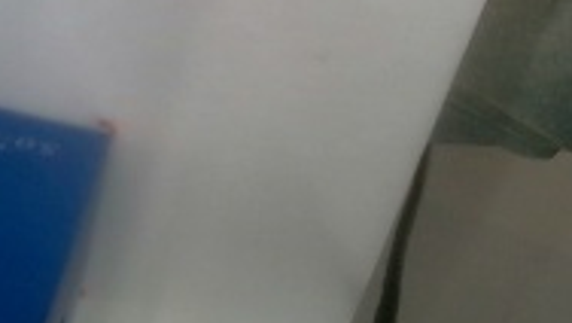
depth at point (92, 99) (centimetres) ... 29
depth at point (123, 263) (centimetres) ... 33
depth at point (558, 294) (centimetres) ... 118
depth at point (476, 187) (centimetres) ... 107
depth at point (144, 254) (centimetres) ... 33
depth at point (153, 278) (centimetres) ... 34
